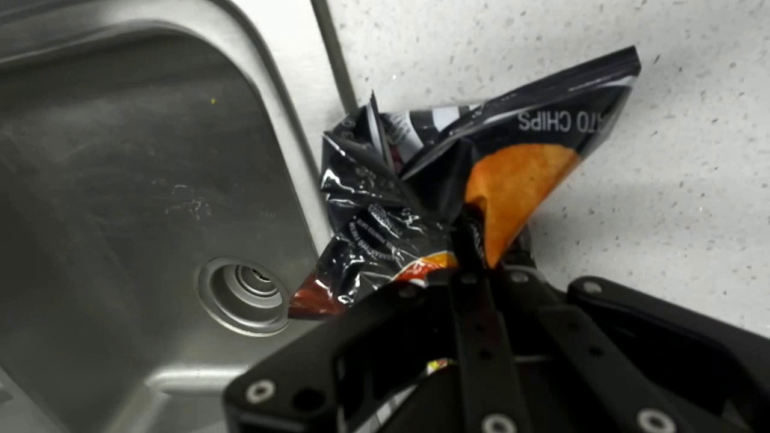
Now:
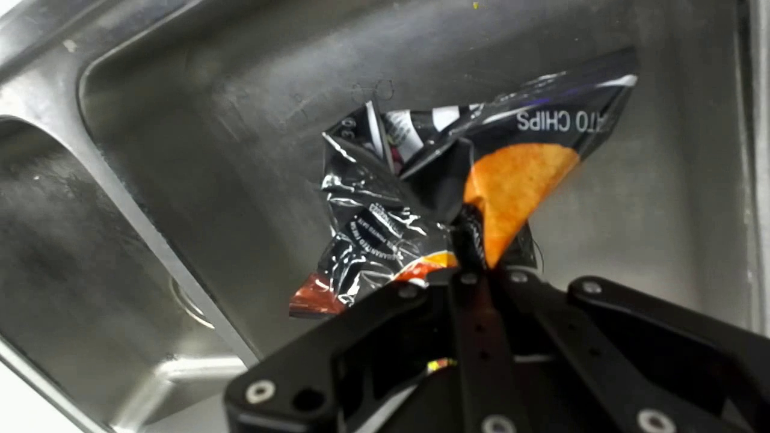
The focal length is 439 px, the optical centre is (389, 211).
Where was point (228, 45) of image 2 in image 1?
[2, 88]
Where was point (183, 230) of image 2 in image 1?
out of view
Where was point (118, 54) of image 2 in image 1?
out of view
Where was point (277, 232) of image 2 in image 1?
[52, 257]
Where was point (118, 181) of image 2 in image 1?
out of view
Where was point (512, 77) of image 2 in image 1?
[248, 157]
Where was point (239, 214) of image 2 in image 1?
[5, 239]
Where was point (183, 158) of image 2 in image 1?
out of view
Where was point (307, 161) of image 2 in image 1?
[85, 196]
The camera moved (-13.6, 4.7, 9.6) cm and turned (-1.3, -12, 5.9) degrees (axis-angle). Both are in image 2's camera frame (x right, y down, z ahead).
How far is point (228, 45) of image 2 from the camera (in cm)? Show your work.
Match in image 1: (2, 88)
Lens distortion: small
With the camera's turn undone = (2, 88) rotated by (1.3, 12, -5.9) degrees = (131, 126)
Shift in x = 131 - 228 = -97 px
Pixels from centre = 131 - 389 = -258 px
Depth = (focal length * move right - pixels from centre * move ahead) / shift = (439 * (-13.6) - (-258) * 9.6) / (-97) = (-5970.4 - (-2476.8)) / (-97) = -3493.6 / (-97) = 36.0 cm
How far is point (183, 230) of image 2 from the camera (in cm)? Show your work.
Match in image 1: out of view, so can't triangulate
Depth: about 34.5 cm
